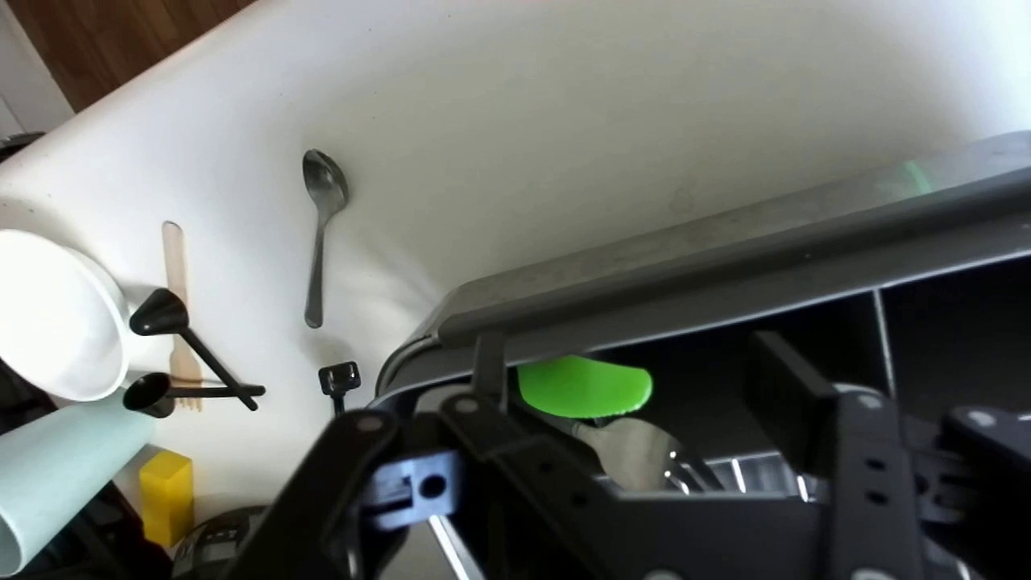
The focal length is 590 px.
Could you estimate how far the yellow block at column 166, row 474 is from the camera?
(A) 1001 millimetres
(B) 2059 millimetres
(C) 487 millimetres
(C)
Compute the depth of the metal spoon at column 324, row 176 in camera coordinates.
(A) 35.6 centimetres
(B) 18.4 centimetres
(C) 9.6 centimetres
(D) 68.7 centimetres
(A)
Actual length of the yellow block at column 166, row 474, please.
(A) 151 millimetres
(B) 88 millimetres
(B)
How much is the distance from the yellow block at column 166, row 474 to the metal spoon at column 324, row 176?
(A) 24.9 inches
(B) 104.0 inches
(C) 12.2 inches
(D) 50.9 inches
(C)
